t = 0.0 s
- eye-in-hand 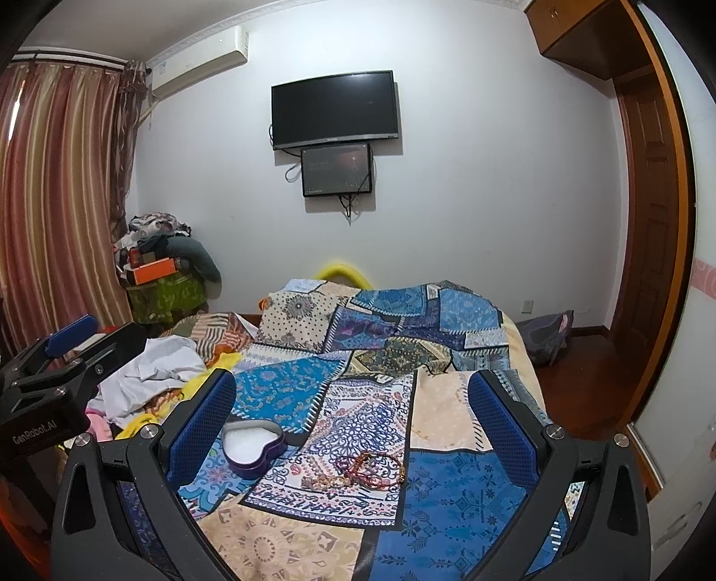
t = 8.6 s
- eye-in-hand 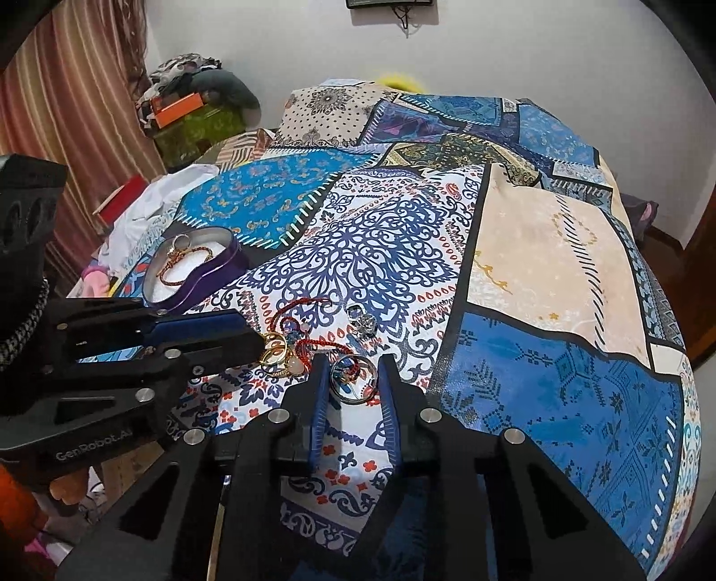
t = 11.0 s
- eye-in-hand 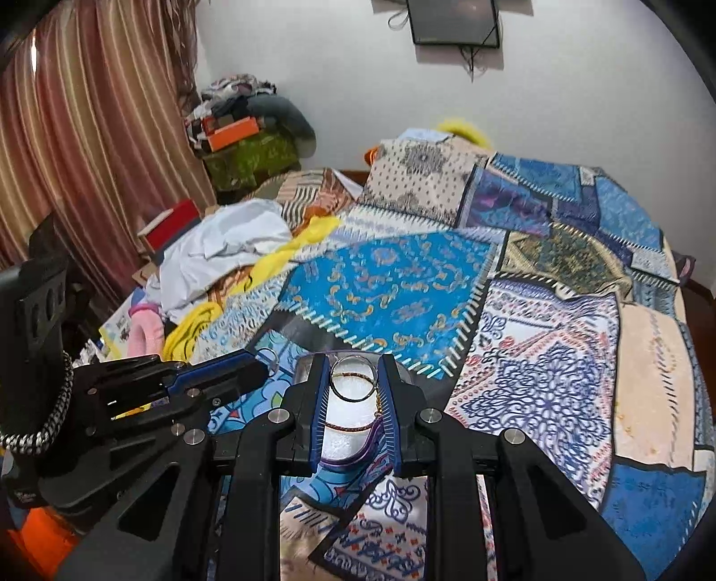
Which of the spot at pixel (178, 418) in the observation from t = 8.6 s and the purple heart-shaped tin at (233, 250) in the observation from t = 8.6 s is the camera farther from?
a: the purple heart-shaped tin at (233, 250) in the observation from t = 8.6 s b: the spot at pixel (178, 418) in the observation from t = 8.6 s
a
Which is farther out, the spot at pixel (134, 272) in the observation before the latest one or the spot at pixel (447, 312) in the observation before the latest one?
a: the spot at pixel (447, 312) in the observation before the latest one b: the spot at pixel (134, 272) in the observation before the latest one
b
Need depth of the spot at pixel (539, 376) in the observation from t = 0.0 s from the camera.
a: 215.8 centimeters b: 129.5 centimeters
b
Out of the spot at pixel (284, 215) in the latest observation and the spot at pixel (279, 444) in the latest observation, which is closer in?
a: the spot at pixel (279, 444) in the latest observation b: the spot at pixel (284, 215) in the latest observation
a
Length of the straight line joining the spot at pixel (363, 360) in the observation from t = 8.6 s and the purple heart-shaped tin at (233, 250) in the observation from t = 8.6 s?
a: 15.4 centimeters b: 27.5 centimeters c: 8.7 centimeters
a
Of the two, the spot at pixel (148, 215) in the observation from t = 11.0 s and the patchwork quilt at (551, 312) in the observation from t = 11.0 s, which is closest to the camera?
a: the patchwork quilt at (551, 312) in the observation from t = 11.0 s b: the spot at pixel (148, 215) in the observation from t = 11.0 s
a
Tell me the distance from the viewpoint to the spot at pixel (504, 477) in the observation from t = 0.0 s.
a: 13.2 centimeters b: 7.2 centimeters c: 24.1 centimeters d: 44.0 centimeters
c
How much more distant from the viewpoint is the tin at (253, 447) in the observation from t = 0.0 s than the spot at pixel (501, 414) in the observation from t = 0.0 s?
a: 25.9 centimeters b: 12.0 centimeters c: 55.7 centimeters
a
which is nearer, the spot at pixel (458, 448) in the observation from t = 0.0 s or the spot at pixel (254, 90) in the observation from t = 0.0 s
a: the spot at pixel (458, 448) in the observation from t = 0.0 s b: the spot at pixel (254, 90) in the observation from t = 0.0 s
a
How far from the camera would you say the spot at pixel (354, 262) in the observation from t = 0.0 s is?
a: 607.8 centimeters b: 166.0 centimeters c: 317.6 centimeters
b
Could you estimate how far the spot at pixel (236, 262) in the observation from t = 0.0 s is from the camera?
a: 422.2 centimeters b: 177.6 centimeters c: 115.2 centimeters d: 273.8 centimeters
b
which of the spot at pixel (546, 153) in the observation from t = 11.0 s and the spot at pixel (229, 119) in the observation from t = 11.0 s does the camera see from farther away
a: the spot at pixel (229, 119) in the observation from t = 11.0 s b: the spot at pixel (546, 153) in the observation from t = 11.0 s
a
